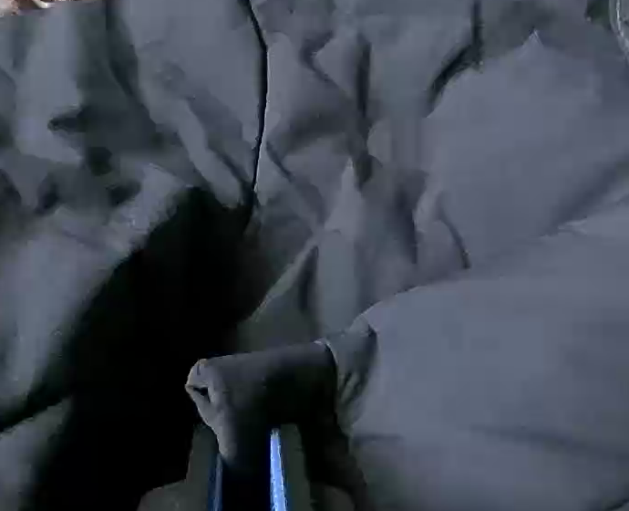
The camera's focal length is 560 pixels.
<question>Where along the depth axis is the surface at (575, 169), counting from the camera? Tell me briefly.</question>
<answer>Somewhere near 7.3 inches.</answer>
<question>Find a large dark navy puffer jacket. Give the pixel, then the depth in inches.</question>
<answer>(466, 191), 7.4 inches</answer>
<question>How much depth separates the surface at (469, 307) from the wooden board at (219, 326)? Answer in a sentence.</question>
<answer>I don't see a wooden board.</answer>
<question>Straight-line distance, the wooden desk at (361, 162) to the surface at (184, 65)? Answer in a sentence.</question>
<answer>No wooden desk in view, so I can't say.</answer>
